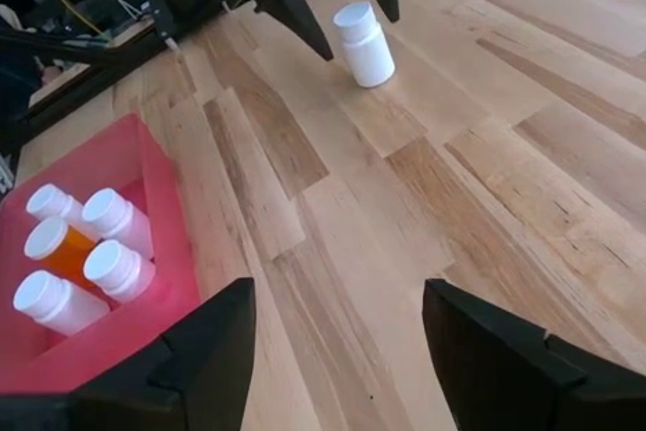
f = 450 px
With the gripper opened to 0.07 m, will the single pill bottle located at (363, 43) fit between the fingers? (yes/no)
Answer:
yes
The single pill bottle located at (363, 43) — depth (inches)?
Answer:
15.9 in
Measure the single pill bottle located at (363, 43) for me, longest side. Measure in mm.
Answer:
77 mm
